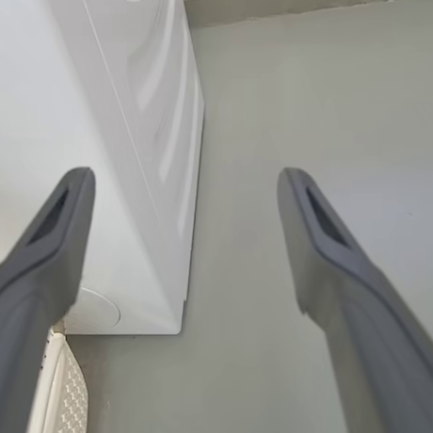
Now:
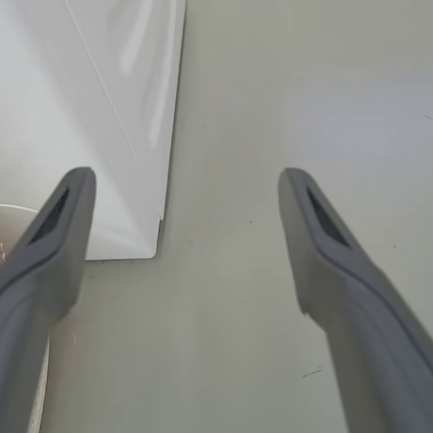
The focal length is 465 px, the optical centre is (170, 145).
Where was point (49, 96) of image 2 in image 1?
[117, 202]
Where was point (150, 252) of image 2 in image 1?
[175, 329]
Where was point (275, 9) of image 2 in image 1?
[281, 118]
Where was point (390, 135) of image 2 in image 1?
[379, 231]
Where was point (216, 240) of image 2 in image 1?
[232, 320]
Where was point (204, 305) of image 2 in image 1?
[222, 377]
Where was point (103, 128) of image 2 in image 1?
[148, 224]
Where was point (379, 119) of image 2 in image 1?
[370, 217]
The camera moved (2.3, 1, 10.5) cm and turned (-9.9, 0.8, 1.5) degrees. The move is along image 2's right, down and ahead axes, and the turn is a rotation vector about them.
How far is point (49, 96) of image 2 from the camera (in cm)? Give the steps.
In image 1: (117, 202)
Lens distortion: small
Corrected for the turn = (117, 202) rotated by (9.9, -0.8, -1.5) degrees = (111, 123)
Disparity in x = 111 - 49 = 62 px
Pixels from centre = 111 - 170 = -59 px
Depth = (focal length * move right - pixels from centre * move ahead) / disparity = (465 * 2.3 - (-59) * 10.5) / 62 = (1069.5 - (-619.5)) / 62 = 1689 / 62 = 27.2 cm
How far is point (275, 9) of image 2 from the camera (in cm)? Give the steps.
In image 1: (281, 118)
Lens distortion: small
Corrected for the turn = (281, 118) rotated by (9.9, -0.8, -1.5) degrees = (275, 33)
Disparity in y = 33 - 9 = 24 px
Pixels from centre = 33 - 145 = -112 px
Depth = (focal length * move down - pixels from centre * move ahead) / disparity = (465 * 1 - (-112) * 10.5) / 24 = (465 - (-1176)) / 24 = 1641 / 24 = 68.4 cm
